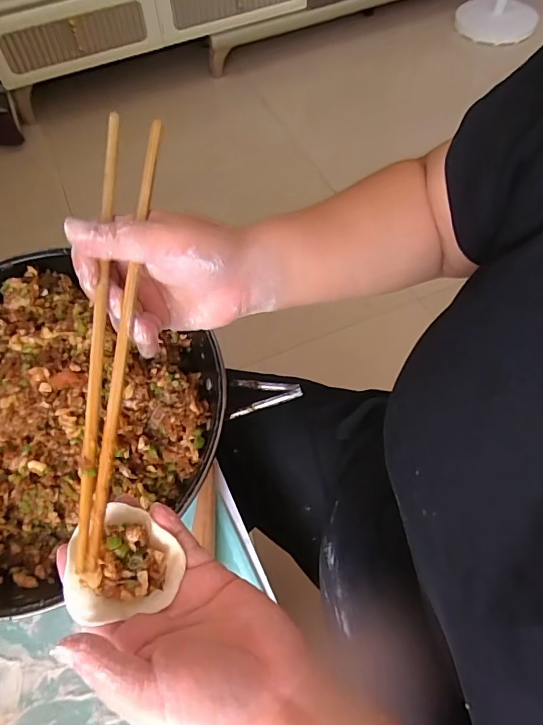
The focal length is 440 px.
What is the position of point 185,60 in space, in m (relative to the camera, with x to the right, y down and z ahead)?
(-0.338, -1.168, 1.789)

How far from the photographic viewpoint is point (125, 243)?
25.0cm

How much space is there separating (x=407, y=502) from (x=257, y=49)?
2091 mm

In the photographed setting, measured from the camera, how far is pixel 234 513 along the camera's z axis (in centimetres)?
39.5

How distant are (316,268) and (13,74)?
186.6cm

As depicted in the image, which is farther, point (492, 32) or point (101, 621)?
point (492, 32)

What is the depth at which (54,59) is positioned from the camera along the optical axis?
5.309ft

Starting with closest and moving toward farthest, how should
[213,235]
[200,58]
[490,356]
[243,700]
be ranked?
[243,700], [490,356], [213,235], [200,58]

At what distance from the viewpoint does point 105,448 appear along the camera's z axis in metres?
0.224

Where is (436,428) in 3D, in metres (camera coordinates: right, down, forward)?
(0.081, 0.033, 0.219)

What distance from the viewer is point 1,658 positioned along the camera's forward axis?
33.1 cm

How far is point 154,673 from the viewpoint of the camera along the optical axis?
177 mm

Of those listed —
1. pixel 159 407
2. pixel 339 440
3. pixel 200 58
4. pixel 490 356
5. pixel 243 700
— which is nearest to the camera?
pixel 243 700

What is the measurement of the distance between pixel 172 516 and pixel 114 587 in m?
0.046

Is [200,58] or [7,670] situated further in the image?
[200,58]

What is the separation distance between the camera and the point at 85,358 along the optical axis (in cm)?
36.3

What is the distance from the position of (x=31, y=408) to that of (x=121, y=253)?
0.188m

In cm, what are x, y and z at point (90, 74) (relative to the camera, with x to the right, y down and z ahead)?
(-68.6, -108.0, 171.1)

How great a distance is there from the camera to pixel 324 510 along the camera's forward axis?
0.408 metres

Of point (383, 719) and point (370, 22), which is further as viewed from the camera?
point (370, 22)

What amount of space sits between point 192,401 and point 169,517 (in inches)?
5.44

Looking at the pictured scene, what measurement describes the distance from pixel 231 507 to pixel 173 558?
16.6cm

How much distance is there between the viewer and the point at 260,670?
0.186 m
